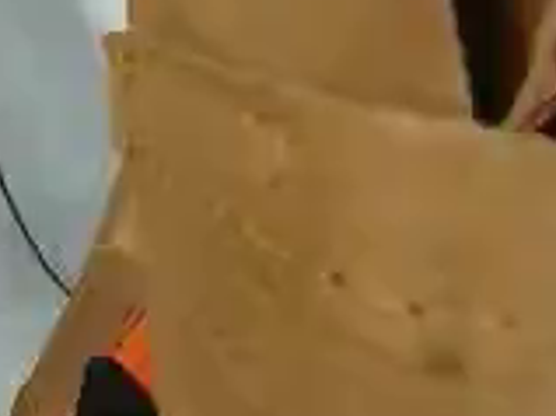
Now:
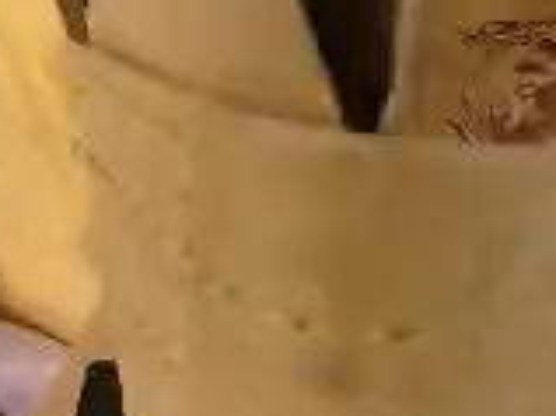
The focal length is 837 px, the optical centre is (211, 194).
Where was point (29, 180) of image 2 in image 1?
out of view
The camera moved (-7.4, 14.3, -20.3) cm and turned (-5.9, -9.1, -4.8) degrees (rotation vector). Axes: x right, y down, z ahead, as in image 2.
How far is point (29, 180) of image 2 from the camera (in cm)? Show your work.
In image 1: out of view, so can't triangulate
Depth ≈ 50.6 cm
